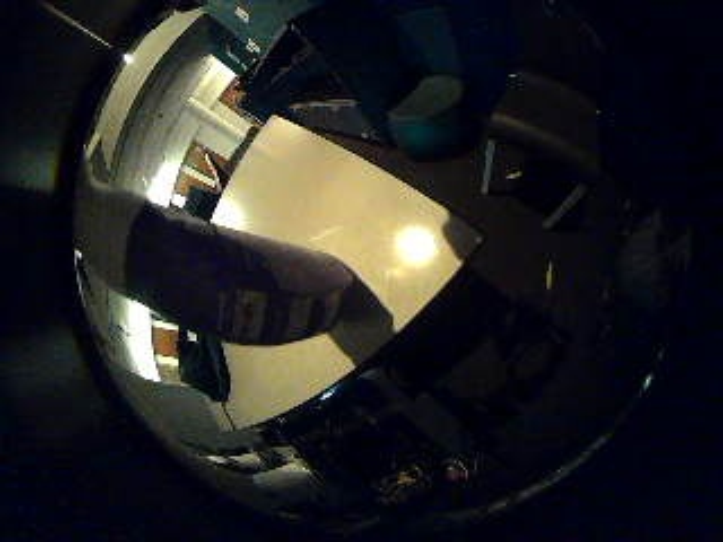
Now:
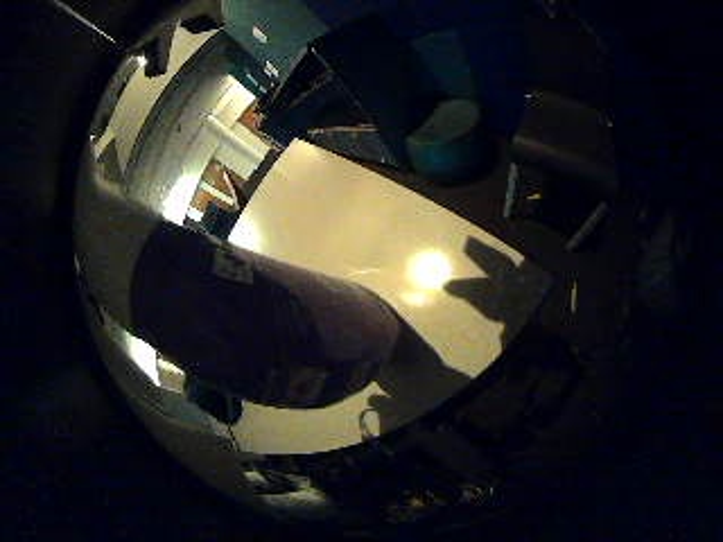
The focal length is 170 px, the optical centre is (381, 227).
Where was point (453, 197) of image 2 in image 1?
[431, 172]
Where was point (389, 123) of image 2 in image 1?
[370, 97]
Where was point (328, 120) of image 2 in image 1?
[309, 95]
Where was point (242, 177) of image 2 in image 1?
[224, 157]
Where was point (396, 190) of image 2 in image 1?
[353, 162]
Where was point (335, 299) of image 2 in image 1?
[285, 249]
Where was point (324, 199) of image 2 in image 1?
[294, 173]
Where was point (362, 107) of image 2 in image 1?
[343, 83]
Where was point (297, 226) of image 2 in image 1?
[271, 200]
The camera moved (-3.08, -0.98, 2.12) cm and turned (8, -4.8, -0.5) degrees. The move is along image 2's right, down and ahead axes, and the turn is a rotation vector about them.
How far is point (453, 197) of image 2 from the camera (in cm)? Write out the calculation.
In image 1: (431, 172)
Lens distortion: small
Corrected for the turn = (431, 172) rotated by (-8, 4.8, 0.5) degrees = (445, 197)
Disparity in x = 445 − 453 = -8 px, too small to triangulate
Depth ≈ 97.2 cm
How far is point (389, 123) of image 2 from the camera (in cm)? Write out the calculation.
In image 1: (370, 97)
Lens distortion: too large to triangulate
Depth ≈ 95.0 cm
